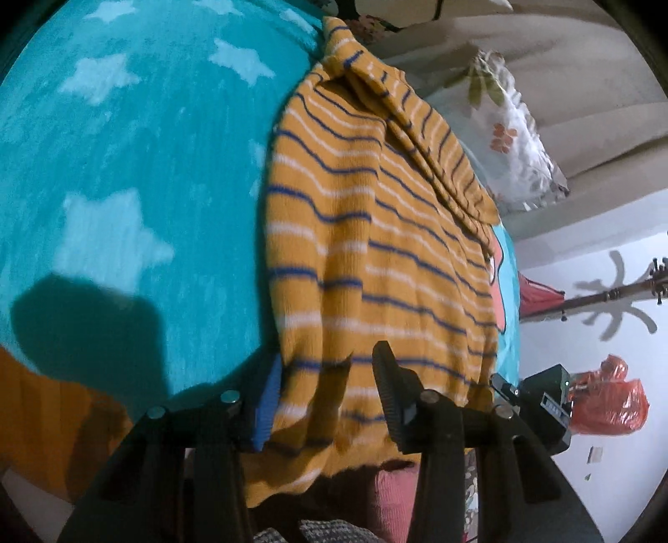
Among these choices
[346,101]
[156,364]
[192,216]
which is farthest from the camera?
[346,101]

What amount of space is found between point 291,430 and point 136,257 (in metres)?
0.104

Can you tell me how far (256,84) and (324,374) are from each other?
0.642ft

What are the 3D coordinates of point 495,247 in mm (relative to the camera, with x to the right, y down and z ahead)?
(375, -74, 491)

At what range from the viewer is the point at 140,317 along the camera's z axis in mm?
82

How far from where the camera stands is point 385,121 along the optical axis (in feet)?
0.683

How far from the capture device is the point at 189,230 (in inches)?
4.01

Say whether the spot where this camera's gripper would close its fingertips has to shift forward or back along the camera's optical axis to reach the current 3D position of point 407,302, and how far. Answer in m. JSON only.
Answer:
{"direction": "forward", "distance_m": 0.047}

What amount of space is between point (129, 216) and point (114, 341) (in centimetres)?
5.2

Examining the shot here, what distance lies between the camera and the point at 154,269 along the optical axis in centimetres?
8.9

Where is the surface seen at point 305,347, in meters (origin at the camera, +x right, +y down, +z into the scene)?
(-0.011, 0.031, 0.115)

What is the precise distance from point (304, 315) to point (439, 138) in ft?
0.973

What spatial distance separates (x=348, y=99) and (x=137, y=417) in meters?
0.274

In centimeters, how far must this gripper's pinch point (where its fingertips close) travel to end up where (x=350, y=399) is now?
3.4

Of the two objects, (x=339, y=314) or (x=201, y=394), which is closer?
(x=201, y=394)

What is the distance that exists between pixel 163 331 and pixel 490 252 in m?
0.436

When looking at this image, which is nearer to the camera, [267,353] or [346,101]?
[267,353]

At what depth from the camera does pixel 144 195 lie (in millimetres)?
89

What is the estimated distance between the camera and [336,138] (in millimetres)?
173

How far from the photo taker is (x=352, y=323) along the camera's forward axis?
0.130 m

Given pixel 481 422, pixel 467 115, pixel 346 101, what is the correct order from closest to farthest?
1. pixel 481 422
2. pixel 346 101
3. pixel 467 115

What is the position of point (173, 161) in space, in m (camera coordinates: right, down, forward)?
(-0.077, -0.058, 0.099)

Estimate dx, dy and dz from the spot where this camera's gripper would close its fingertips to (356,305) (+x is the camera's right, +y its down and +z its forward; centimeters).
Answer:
(1.4, -2.1, 0.3)

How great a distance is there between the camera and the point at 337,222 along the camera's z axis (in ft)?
0.485

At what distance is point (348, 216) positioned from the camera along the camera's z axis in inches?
5.80

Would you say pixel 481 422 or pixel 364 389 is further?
pixel 364 389

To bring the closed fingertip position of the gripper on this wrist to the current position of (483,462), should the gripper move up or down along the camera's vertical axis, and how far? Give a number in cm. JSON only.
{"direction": "down", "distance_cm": 2.0}
